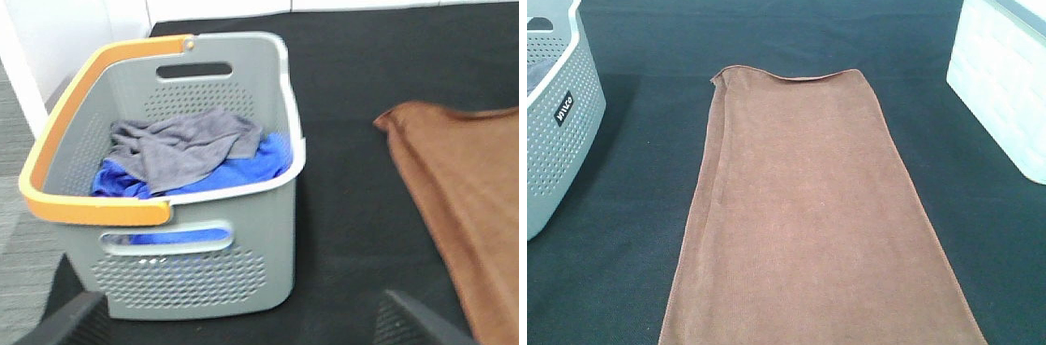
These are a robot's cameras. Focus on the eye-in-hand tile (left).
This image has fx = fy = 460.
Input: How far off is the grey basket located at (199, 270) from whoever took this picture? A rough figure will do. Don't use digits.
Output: Forty-five centimetres.
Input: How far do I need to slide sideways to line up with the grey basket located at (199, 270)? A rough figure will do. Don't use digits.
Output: Four centimetres left.
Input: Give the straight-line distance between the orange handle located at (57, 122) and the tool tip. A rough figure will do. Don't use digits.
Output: Forty-five centimetres.
